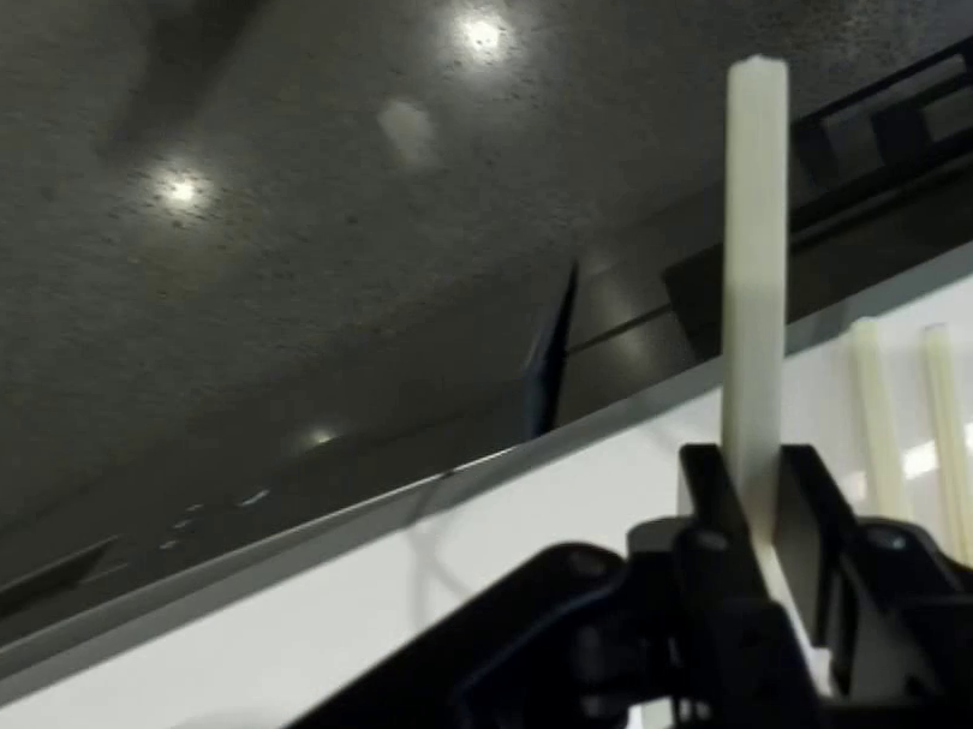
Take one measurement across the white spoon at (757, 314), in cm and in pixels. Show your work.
True size ≈ 1.1 cm
Edge pixels: (722, 313), (785, 315)
Size in pixels = √((785 - 722)² + (315 - 313)²) = 63 px
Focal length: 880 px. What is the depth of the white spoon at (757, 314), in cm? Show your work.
Depth = focal length × true size / size in pixels = 880 × 1.1 / 63 = 15.4 cm
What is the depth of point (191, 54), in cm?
108.3
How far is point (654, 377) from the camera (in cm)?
35.7
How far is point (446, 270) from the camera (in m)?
1.154
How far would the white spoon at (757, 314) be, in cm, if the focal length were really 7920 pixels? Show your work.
Depth = focal length × true size / size in pixels = 7920 × 1.1 / 63 = 138.3 cm
